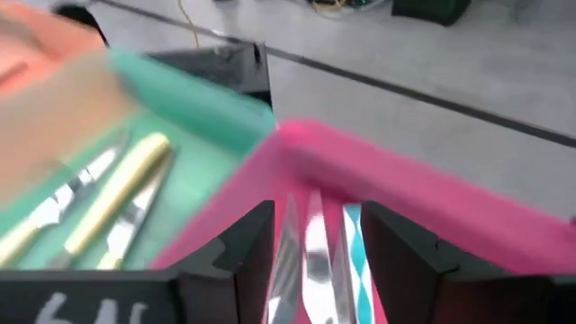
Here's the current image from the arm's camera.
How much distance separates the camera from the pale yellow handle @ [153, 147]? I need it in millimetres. 255
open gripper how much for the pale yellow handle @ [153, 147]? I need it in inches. 0.7
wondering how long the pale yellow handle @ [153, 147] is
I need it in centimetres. 11.2
